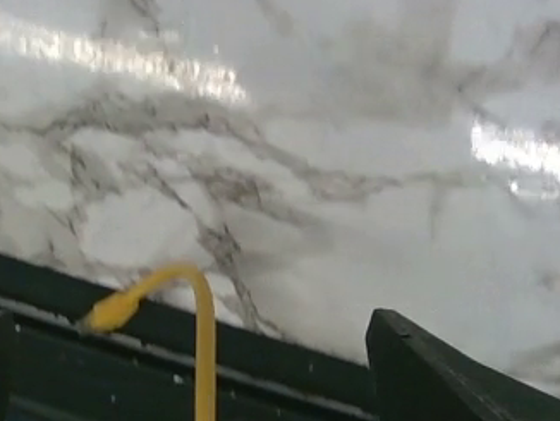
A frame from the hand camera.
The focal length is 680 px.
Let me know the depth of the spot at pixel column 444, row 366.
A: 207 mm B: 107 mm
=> B
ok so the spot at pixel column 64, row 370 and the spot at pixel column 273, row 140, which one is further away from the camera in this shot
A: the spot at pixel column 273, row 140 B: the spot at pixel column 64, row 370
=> B
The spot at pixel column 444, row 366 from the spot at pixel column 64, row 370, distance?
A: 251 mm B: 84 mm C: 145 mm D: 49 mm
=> A
